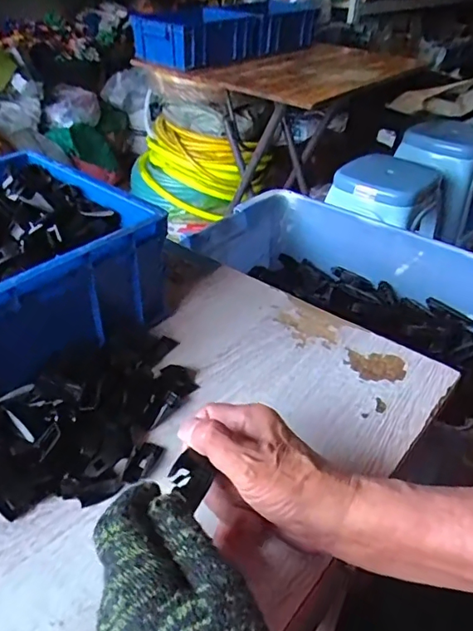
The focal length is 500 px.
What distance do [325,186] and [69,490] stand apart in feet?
6.70

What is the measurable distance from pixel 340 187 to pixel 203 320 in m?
1.21

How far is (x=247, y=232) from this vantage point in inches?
35.99

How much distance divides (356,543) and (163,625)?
0.442 ft

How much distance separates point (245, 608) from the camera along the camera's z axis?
0.830 ft

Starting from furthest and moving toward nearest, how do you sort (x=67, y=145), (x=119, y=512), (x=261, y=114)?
1. (x=67, y=145)
2. (x=261, y=114)
3. (x=119, y=512)

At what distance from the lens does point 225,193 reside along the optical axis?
2001 millimetres

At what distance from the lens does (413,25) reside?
2.47 m

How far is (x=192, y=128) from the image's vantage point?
1.94 metres

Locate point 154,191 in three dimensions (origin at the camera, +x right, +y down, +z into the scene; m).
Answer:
(-0.330, -0.501, 2.007)

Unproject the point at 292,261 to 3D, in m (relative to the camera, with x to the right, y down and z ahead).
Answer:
(0.114, -0.109, 1.017)

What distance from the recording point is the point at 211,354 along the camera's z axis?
515 mm

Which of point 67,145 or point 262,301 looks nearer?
point 262,301

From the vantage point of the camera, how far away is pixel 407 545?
0.31 metres

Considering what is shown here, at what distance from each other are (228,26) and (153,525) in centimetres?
158.4

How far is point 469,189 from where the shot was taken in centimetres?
193.1

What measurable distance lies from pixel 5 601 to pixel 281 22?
183.8 cm

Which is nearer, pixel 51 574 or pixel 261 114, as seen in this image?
pixel 51 574

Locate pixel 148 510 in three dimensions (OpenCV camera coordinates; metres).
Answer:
(-0.052, 0.114, 0.293)

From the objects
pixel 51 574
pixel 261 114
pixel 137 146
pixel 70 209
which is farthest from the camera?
pixel 137 146

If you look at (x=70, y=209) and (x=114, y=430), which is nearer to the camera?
(x=114, y=430)

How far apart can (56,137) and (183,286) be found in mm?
1876

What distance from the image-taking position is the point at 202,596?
24.9 centimetres
